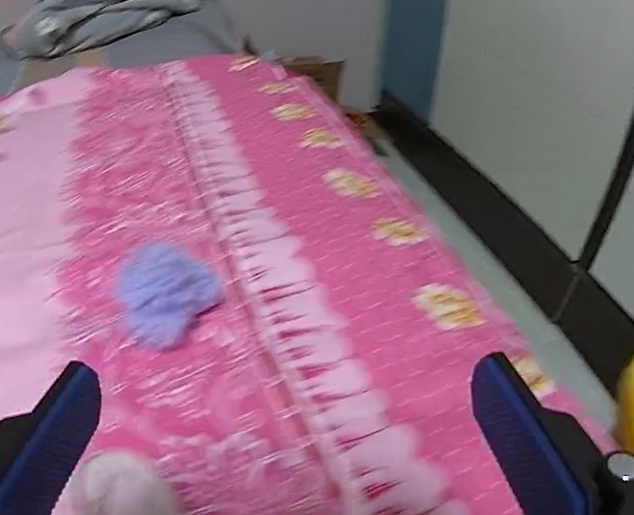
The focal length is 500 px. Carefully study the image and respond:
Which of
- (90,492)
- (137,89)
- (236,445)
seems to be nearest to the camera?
(90,492)

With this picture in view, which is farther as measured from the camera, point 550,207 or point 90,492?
point 550,207

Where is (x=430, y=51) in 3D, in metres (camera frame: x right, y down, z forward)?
(0.371, -0.652, 1.470)

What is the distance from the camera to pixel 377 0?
163.2 cm

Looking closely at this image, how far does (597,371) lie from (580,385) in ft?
0.18

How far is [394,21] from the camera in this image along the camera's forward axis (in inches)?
64.60

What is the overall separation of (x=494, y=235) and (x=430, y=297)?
107.8cm

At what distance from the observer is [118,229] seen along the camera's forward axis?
382mm

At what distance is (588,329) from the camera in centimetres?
103.4

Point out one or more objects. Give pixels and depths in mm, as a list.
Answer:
- grey blanket (123, 10): 1029 mm
- crumpled purple wad (168, 293): 280 mm

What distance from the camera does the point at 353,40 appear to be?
1.71m

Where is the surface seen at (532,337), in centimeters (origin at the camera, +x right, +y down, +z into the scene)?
(52.4, 19.9, 112.5)

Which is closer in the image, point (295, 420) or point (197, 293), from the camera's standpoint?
point (295, 420)

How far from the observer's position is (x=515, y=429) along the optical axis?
91 mm

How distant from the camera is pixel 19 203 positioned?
1.326 ft

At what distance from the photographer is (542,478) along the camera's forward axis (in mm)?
77

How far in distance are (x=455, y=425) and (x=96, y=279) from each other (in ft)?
0.85

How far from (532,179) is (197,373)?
1.09m
